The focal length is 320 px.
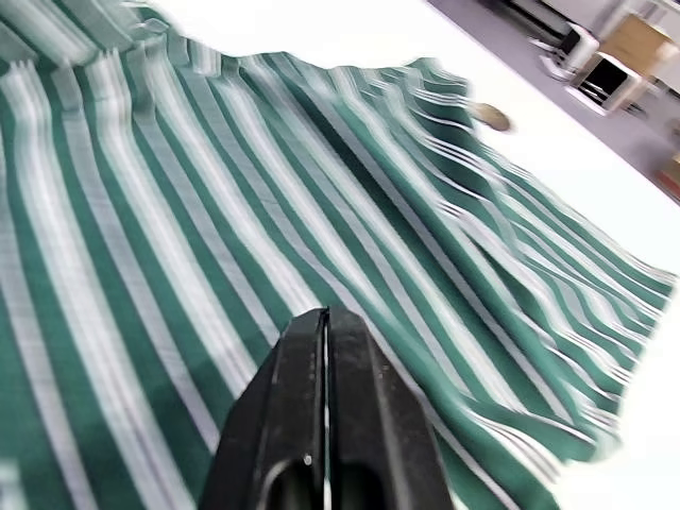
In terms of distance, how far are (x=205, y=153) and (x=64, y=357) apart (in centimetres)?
12.7

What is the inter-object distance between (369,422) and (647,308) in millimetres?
294

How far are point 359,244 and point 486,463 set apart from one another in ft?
0.398

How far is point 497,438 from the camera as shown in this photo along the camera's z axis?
0.453 ft

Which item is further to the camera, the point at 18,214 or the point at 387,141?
the point at 387,141

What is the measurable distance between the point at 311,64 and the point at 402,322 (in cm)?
24.3

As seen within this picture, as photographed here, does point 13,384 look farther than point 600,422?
No

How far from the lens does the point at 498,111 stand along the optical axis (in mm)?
356

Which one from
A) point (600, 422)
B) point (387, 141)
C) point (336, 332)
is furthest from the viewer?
point (387, 141)

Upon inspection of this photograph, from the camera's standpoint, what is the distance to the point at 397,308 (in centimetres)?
17.4

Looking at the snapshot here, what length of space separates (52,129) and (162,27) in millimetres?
127

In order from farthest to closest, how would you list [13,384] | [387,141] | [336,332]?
1. [387,141]
2. [13,384]
3. [336,332]

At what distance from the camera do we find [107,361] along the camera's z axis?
12.0 cm

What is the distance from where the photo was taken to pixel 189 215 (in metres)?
0.163

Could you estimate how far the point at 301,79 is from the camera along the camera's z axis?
10.14 inches

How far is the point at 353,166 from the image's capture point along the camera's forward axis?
0.729 feet

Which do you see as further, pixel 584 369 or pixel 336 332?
pixel 584 369

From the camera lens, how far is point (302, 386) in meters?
0.063

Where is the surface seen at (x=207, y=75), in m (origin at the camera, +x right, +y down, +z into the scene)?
(-0.093, -0.138, 0.227)

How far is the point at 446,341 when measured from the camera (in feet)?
0.563

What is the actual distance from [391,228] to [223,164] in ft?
0.355

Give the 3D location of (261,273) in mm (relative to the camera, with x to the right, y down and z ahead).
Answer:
(-38, 1, 156)

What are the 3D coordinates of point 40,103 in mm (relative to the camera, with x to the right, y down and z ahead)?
(-155, -87, 164)
